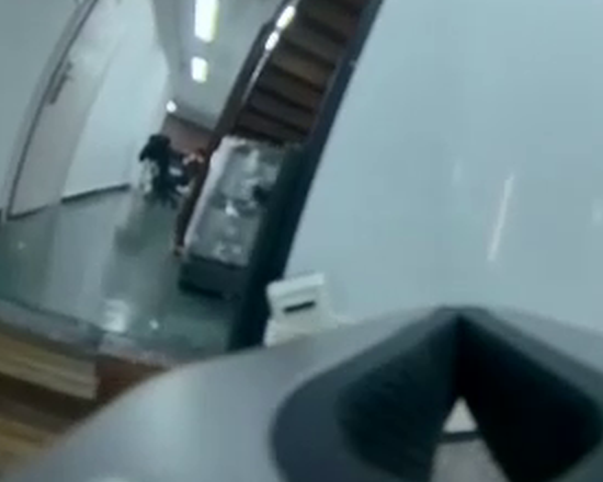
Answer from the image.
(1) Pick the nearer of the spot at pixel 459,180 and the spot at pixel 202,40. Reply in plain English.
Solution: Between the spot at pixel 459,180 and the spot at pixel 202,40, the one closer to the camera is the spot at pixel 459,180.
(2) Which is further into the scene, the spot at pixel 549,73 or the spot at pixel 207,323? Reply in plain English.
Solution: Of the spot at pixel 549,73 and the spot at pixel 207,323, the one with the larger depth is the spot at pixel 207,323.
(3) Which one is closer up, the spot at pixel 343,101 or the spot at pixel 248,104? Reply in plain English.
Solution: Of the spot at pixel 248,104 and the spot at pixel 343,101, the one nearer the lens is the spot at pixel 343,101.
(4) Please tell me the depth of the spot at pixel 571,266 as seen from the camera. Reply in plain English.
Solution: From the lens, the spot at pixel 571,266 is about 40.9 centimetres away.
